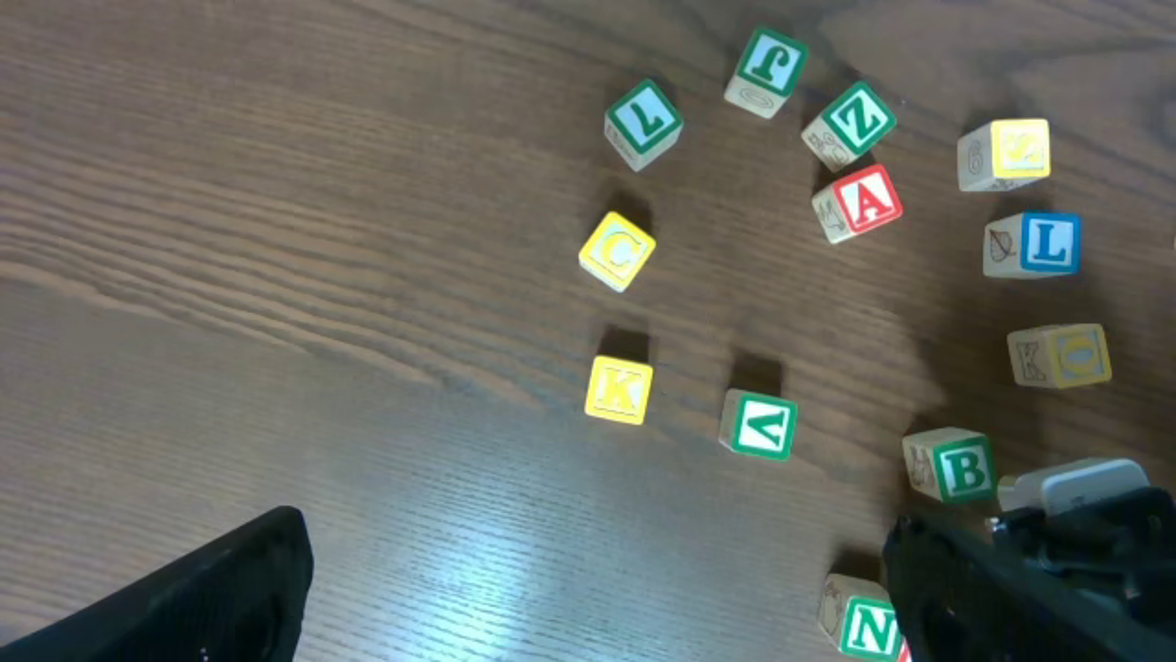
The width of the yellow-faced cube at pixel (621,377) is 3.0 centimeters.
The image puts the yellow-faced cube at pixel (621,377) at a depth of 30.3 centimeters.
